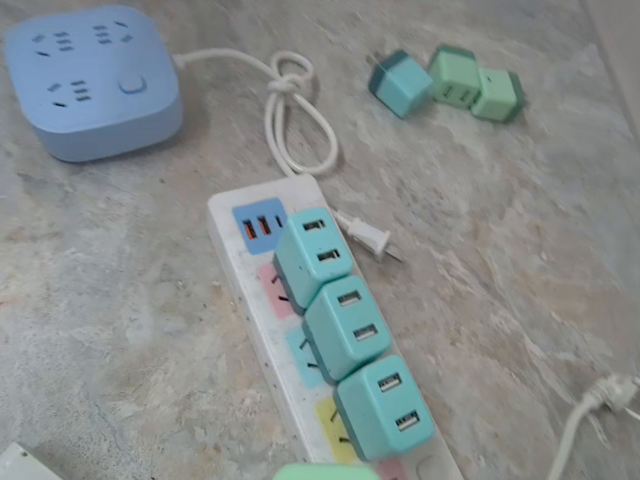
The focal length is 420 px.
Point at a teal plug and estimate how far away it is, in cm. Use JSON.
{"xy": [347, 333], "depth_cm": 21.7}
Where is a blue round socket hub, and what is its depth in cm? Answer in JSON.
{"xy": [89, 62], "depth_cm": 28.4}
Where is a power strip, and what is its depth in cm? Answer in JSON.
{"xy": [247, 213], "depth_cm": 28.0}
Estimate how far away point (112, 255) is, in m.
0.274
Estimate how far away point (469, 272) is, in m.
0.359
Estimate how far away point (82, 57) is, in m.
0.284
